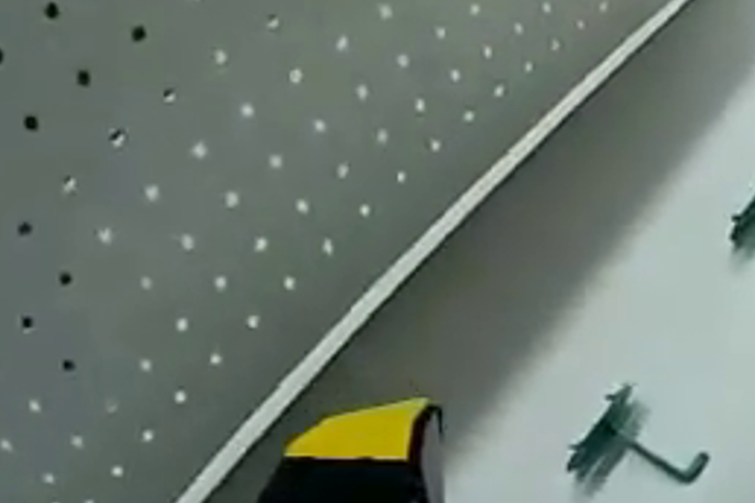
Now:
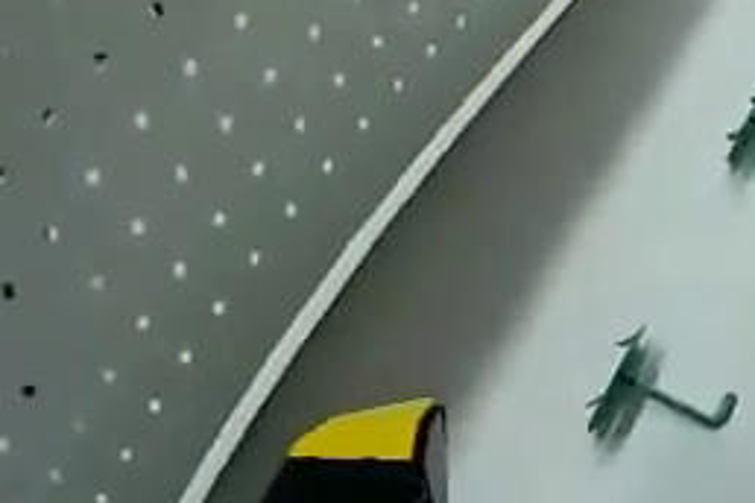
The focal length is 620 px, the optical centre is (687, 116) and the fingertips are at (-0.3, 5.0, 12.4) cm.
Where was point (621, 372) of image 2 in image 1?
[604, 422]
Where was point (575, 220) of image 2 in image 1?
[584, 284]
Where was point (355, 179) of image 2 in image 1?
[388, 226]
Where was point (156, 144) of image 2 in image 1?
[209, 171]
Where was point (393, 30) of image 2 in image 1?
[434, 95]
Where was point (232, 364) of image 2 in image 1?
[258, 373]
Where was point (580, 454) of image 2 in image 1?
[562, 495]
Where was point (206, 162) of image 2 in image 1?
[253, 192]
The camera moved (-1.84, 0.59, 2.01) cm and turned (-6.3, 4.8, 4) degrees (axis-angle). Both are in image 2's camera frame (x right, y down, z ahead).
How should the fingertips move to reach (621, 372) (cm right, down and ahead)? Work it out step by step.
Same point in image 1: (604, 422)
Lens distortion: large, but it has little effect on this depth
Without the rotation = (604, 422) rotated by (6.3, -4.8, -4) degrees = (574, 351)
Parallax in x = 574 − 621 = -47 px
Pixels from centre = 574 − 687 = -113 px
Depth = (focal length × move right − pixels from centre × move ahead) / parallax = (620 × (-1.84) − (-113) × 2.01) / (-47) = (-1140.8 − (-227.13)) / (-47) = -913.67 / (-47) = 19.4 cm
Right of the camera ≈ -2.2 cm
Down from the camera ≈ 8.5 cm
Offset = (right, down, depth) − fingertips = (-2.2, 8.5, 19.4) − (-0.3, 5.0, 12.4) = (-1.9, 3.5, 7.0) cm
Between the fingers? no
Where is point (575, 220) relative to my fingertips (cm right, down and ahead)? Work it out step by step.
Same point in image 1: (584, 284)
Lens distortion: small
Without the rotation = (584, 284) rotated by (6.3, -4.8, -4) degrees = (543, 223)
Parallax in x = 543 − 575 = -32 px
Pixels from centre = 543 − 687 = -144 px
Depth = (focal length × move right − pixels from centre × move ahead) / parallax = (620 × (-1.84) − (-144) × 2.01) / (-32) = (-1140.8 − (-289.44)) / (-32) = -851.36 / (-32) = 26.6 cm
Right of the camera = (x − centre x) × depth / focal length = (575 − 687) × 26.6 / 620 = -4.8 cm
Down from the camera = (y − centre y) × depth / focal length = (220 − 116) × 26.6 / 620 = 4.5 cm
Offset = (right, down, depth) − fingertips = (-4.8, 4.5, 26.6) − (-0.3, 5.0, 12.4) = (-4.5, -0.5, 14.2) cm
Between the fingers? no
